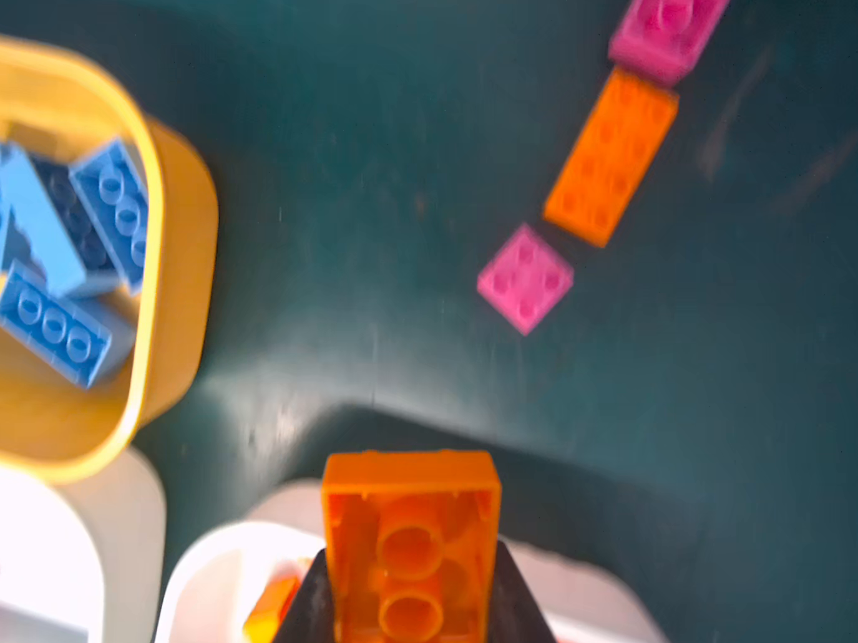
For my lab report, what is the width of the blue brick near (74, 333)? 3.5 centimeters
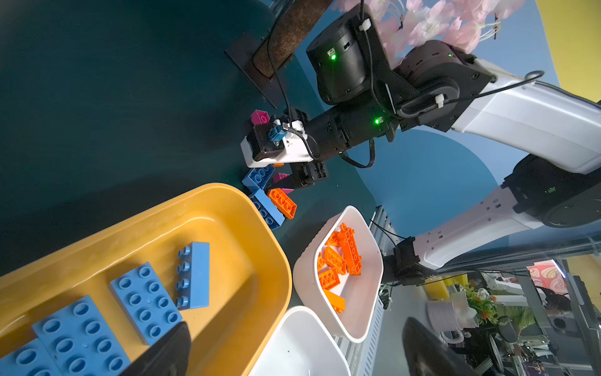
For my lab report, what is the width of the light-blue plastic brick near (192, 285)? 3.0 centimeters
